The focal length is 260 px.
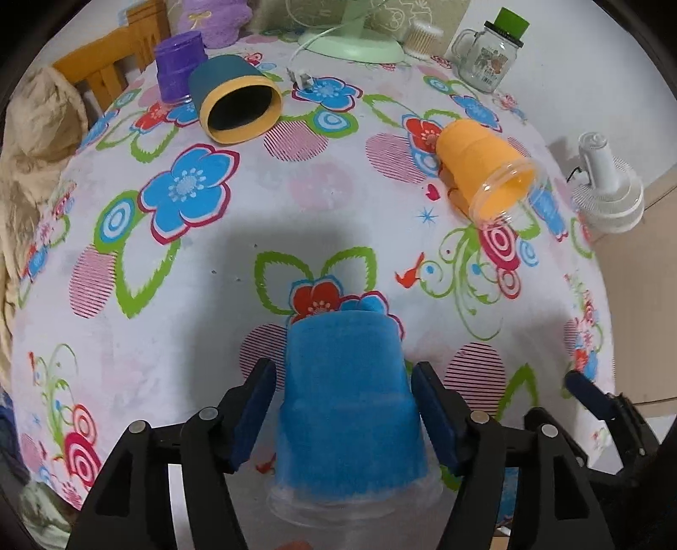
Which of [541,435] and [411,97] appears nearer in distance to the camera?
[541,435]

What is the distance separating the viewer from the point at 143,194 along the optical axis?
0.150 m

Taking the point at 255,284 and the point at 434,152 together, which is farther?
the point at 434,152

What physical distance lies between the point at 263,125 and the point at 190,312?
162mm

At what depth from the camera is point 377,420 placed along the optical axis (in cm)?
8.6

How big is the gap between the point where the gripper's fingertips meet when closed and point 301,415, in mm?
45

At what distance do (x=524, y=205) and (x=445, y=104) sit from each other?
165 mm

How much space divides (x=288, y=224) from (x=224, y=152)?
0.092 meters

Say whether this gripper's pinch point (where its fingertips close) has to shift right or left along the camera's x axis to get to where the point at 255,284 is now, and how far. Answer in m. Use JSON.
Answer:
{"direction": "left", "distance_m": 0.050}

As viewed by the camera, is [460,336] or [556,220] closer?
[460,336]

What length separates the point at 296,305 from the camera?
14.7 cm

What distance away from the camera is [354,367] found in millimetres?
97

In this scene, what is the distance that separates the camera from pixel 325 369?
3.81 inches

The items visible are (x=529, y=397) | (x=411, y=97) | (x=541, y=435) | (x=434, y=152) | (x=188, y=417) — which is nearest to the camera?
(x=541, y=435)

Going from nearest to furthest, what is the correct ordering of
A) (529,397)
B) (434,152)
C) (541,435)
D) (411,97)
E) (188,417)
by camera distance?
(541,435) → (188,417) → (529,397) → (434,152) → (411,97)

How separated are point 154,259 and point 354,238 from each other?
13.6 cm

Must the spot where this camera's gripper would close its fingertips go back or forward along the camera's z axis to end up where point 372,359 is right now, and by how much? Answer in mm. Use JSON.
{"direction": "back", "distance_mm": 32}

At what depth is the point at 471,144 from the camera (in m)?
0.153

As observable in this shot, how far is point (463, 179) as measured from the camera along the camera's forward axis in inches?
6.67

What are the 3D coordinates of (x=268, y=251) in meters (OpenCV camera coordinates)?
(-0.044, -0.026, 0.154)

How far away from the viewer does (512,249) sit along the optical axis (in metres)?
0.190

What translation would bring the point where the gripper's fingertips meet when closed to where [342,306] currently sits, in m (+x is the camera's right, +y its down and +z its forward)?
(0.001, -0.028, 0.021)

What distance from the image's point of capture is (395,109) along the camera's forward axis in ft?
0.724

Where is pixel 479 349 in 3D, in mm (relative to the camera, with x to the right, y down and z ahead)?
(95, 37, 159)

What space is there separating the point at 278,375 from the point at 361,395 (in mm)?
61

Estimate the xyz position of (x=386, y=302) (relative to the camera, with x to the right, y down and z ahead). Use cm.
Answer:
(2.8, 0.4, 15.7)

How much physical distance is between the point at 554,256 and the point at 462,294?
148mm
